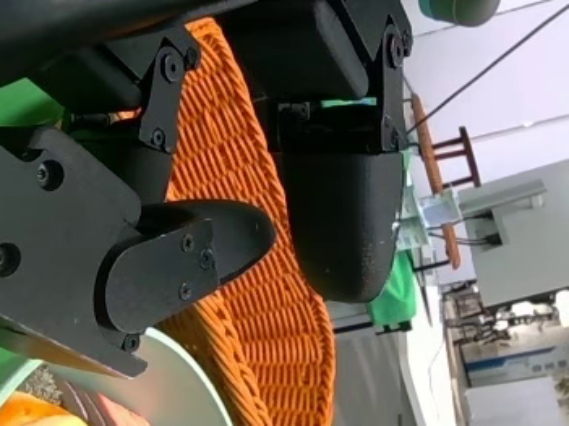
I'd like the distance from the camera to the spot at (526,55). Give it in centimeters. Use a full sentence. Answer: The estimated depth of the spot at (526,55) from the camera is 182.7 cm.
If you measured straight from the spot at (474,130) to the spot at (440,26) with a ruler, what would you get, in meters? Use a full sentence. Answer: The segment joining the spot at (474,130) and the spot at (440,26) has a length of 0.369 m.
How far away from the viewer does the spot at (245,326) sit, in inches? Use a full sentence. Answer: From where the picture was taken, the spot at (245,326) is about 19.8 in away.
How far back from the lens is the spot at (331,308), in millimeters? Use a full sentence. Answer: The camera is separated from the spot at (331,308) by 1051 mm.
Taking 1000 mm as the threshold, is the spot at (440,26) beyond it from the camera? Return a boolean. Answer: true
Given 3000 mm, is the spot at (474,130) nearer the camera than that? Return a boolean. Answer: true
